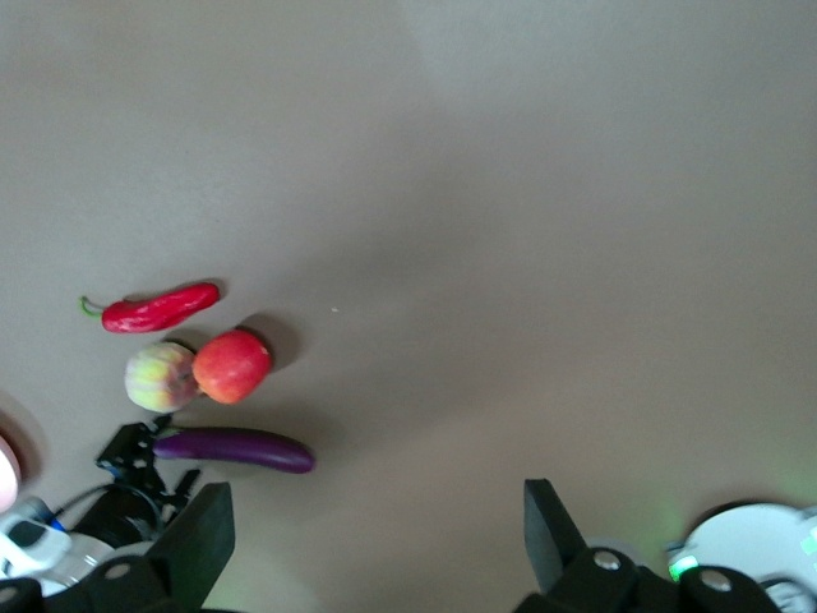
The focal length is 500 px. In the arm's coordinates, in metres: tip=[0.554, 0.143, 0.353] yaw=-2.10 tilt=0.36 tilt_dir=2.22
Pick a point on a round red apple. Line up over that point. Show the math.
Round red apple: pixel (234, 363)
Spot straight below the gripper: (447, 212)
Error right in the image ≈ -0.213 m
Error up in the image ≈ -0.144 m
Image right, in the arm's axes = (cos(yaw), sin(yaw)) = (cos(-2.10), sin(-2.10)) = (-0.505, -0.863)
Image up, in the arm's axes = (-sin(yaw), cos(yaw)) = (0.863, -0.505)
Move = error right · image right + error up · image up = -0.213 · (-0.505, -0.863) + (-0.144) · (0.863, -0.505) = (-0.017, 0.257) m
Target = tip + move = (0.554, 0.143) + (-0.017, 0.257) = (0.537, 0.400) m
Length of the move = √((-0.017)² + 0.257²) = 0.258 m
Already lined up (within 0.02 m)? 0.258 ≥ 0.02, so no
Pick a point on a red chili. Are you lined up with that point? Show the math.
Red chili: pixel (162, 312)
Spot straight below the gripper: (447, 212)
Error right in the image ≈ -0.298 m
Error up in the image ≈ -0.102 m
Image right, in the arm's axes = (cos(yaw), sin(yaw)) = (cos(-2.10), sin(-2.10)) = (-0.505, -0.863)
Image up, in the arm's axes = (-sin(yaw), cos(yaw)) = (0.863, -0.505)
Move = error right · image right + error up · image up = -0.298 · (-0.505, -0.863) + (-0.102) · (0.863, -0.505) = (0.062, 0.309) m
Target = tip + move = (0.554, 0.143) + (0.062, 0.309) = (0.616, 0.452) m
Length of the move = √(0.062² + 0.309²) = 0.315 m
Lined up (within 0.02 m)? 0.315 ≥ 0.02, so no
